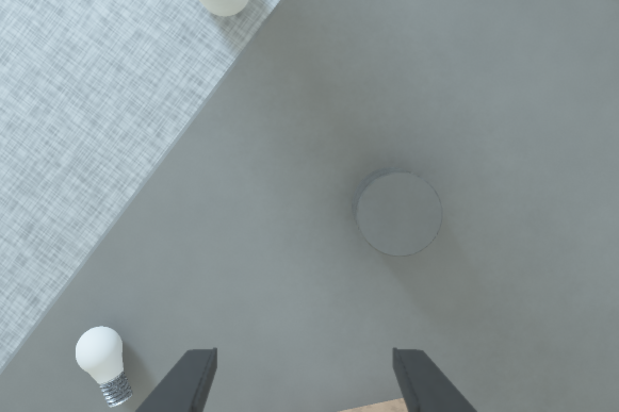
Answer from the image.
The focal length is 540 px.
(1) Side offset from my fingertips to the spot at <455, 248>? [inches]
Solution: 2.7 inches to the right or so.
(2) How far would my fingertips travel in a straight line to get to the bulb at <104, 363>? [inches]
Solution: Approximately 6.0 inches.
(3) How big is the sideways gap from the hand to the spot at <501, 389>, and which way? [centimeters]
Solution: Just about 9.2 centimeters to the right.
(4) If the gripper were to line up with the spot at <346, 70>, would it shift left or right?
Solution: I'm going with right.
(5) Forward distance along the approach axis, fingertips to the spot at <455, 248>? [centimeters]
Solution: Estimated 13.1 centimeters.
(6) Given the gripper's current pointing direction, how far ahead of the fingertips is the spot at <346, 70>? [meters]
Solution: 0.134 meters forward.
